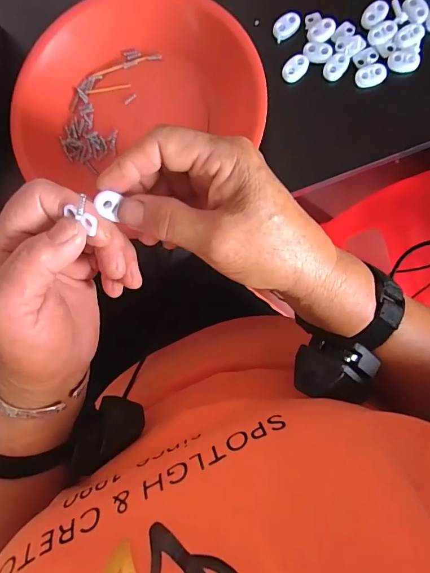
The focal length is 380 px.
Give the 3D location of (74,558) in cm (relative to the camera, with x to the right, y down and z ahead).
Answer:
(-6.6, 12.7, 17.8)

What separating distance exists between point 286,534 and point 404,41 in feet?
1.110

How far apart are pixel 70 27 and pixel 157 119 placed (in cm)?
9.5

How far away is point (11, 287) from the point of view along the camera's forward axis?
6.92 inches

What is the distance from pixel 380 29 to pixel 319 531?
1.111 feet

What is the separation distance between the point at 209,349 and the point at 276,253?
18.7 centimetres

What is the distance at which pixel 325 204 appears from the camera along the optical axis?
1.001 meters

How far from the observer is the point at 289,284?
21.5 centimetres

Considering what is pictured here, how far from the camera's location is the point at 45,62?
302mm

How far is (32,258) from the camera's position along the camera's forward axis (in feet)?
0.578

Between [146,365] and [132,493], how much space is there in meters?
0.187

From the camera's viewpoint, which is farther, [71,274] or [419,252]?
[419,252]

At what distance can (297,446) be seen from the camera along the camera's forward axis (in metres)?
0.186

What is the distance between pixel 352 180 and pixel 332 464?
0.901 metres

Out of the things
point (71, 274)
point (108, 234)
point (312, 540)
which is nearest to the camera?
point (312, 540)

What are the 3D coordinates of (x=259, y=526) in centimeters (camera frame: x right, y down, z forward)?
(1.9, 10.3, 16.3)

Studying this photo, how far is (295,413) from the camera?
209mm

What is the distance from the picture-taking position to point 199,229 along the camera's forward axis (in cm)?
19.5

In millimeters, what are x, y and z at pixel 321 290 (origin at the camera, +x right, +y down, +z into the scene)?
(62, 2, 219)

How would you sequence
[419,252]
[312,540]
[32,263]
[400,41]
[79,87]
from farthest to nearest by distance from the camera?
1. [419,252]
2. [79,87]
3. [400,41]
4. [32,263]
5. [312,540]

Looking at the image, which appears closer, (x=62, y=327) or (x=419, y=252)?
(x=62, y=327)

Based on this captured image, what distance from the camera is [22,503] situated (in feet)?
0.820

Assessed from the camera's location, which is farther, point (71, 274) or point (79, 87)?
point (79, 87)
